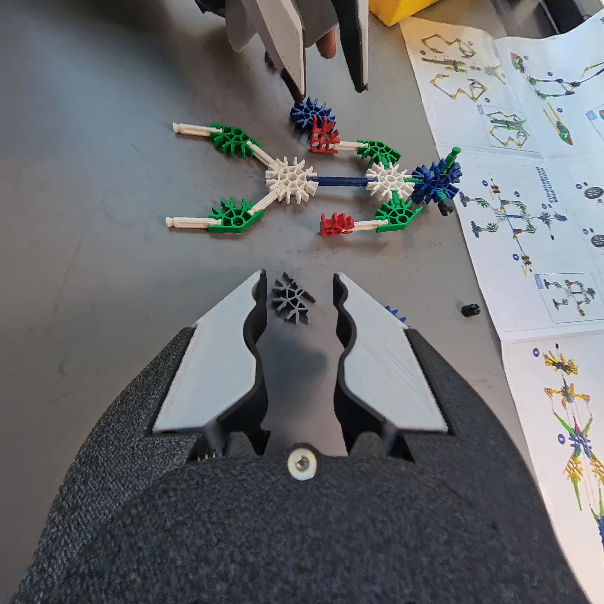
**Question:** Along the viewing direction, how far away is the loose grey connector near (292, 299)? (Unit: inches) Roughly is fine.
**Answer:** 6 in.

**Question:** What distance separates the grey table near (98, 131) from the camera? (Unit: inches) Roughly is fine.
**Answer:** 7 in.

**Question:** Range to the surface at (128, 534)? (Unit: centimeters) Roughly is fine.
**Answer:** 4 cm.

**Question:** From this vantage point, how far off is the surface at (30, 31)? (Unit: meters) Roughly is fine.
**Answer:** 0.17 m.

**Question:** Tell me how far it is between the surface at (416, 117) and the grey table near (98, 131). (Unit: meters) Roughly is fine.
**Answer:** 0.27 m.

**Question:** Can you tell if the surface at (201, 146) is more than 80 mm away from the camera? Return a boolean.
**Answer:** True

